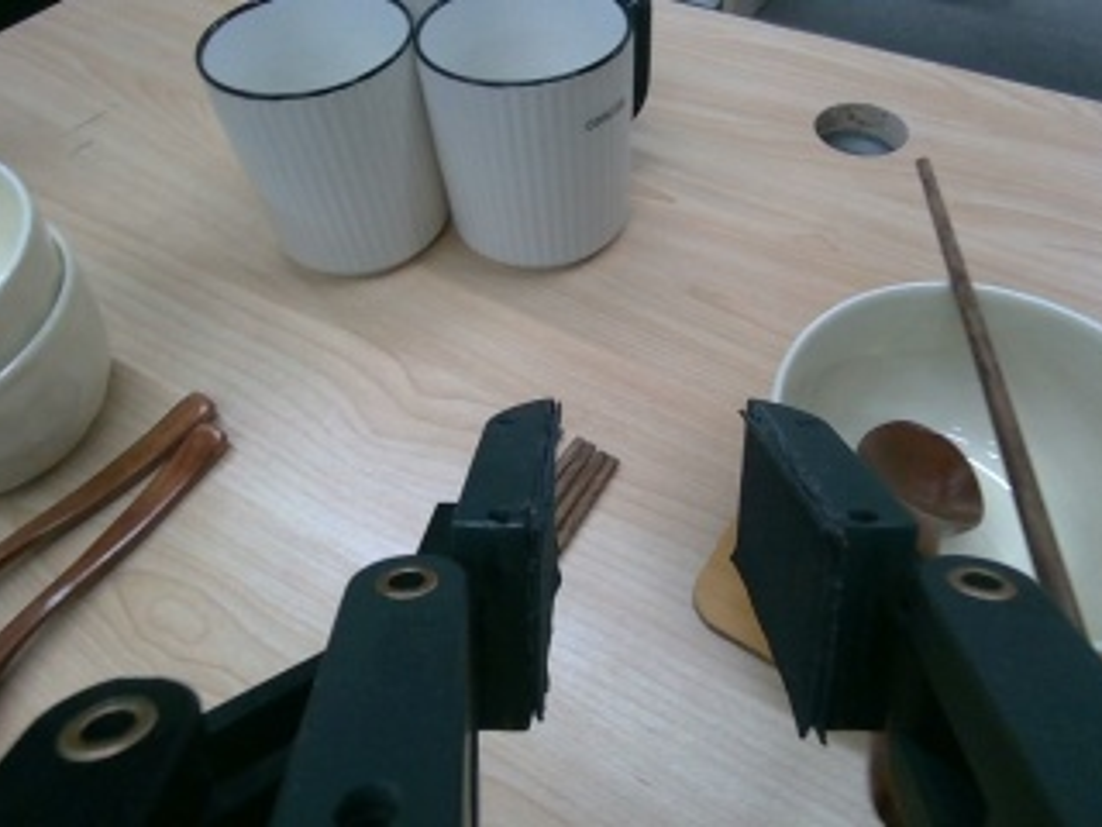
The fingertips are 15 centimetres off the tabletop.
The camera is 24 centimetres above the tabletop.
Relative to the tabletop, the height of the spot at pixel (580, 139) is 7 centimetres.
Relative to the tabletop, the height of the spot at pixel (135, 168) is 0 centimetres.
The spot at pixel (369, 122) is 8 centimetres above the tabletop.
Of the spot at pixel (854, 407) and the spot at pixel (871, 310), the spot at pixel (871, 310) is higher.
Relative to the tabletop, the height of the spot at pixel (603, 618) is 0 centimetres.
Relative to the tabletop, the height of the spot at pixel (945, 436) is 2 centimetres.
